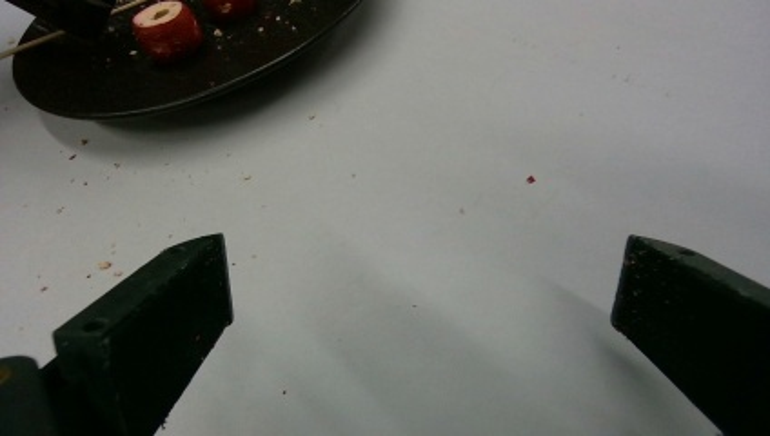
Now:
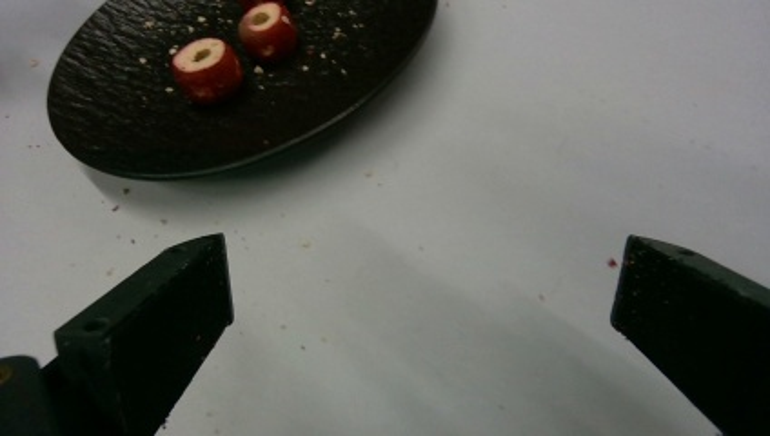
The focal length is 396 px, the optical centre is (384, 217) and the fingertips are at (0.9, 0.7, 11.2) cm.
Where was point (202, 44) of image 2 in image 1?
[162, 5]
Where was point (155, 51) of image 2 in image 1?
[123, 22]
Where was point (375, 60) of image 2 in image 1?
[322, 16]
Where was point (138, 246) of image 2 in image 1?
[90, 187]
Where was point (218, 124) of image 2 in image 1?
[174, 77]
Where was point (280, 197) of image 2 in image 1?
[228, 140]
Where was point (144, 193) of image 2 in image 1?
[100, 141]
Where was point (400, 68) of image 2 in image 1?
[345, 14]
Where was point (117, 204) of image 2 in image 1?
[74, 153]
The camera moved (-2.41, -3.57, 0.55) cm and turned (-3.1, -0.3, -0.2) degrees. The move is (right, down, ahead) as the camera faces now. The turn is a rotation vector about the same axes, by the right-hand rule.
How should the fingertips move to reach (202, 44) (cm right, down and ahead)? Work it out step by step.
Same point in image 1: (162, 5)
Lens distortion: small
With the camera's turn undone = (162, 5) rotated by (3.1, 0.3, 0.2) degrees = (159, -24)
Parallax in y = -24 − 44 = -68 px
Pixels from centre = -24 − 217 = -241 px
Depth = (focal length × move down − pixels from centre × move ahead) ÷ parallax = (396 × (-3.57) − (-241) × 0.55) ÷ (-68) = (-1413.72 − (-132.55)) ÷ (-68) = -1281.17 ÷ (-68) = 18.8 cm
Right of the camera = (x − centre x) × depth ÷ focal length = (202 − 384) × 18.8 ÷ 396 = -8.6 cm
Down from the camera = (y − centre y) × depth ÷ focal length = (44 − 217) × 18.8 ÷ 396 = -8.2 cm
From the fingertips = (right, down, depth) − fingertips = (-8.6, -8.2, 18.8) − (0.9, 0.7, 11.2) = (-9.5, -8.9, 7.6) cm
Between the fingers? no
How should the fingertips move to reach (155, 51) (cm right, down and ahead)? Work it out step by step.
Same point in image 1: (123, 22)
Lens distortion: small
With the camera's turn undone = (123, 22) rotated by (3.1, 0.3, 0.2) degrees = (119, -6)
Parallax in y = -6 − 51 = -57 px
Pixels from centre = -6 − 217 = -223 px
Depth = (focal length × move down − pixels from centre × move ahead) ÷ parallax = (396 × (-3.57) − (-223) × 0.55) ÷ (-57) = (-1413.72 − (-122.65)) ÷ (-57) = -1291.07 ÷ (-57) = 22.7 cm
Right of the camera ≈ -13.3 cm
Down from the camera ≈ -9.6 cm
From the fingertips = (right, down, depth) − fingertips = (-13.3, -9.6, 22.7) − (0.9, 0.7, 11.2) = (-14.2, -10.3, 11.5) cm
Between the fingers? no
